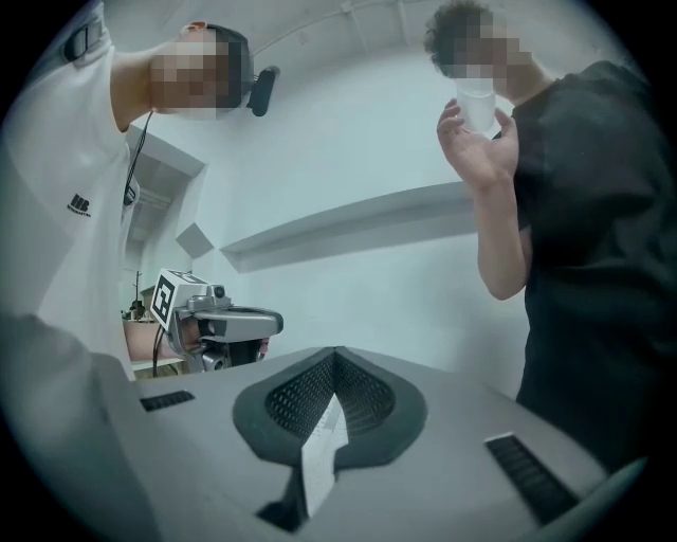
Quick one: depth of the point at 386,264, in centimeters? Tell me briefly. The point at 386,264 lies at roughly 66.4 cm from the camera.
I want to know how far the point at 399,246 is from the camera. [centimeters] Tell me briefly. Relative to the camera, the point at 399,246 sits at a depth of 64.5 cm.
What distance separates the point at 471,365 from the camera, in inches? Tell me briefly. The range from the camera to the point at 471,365 is 19.4 in.
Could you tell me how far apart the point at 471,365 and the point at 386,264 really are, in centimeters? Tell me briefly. The point at 386,264 lies at a distance from the point at 471,365 of about 59.5 cm.
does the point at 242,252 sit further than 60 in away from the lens No
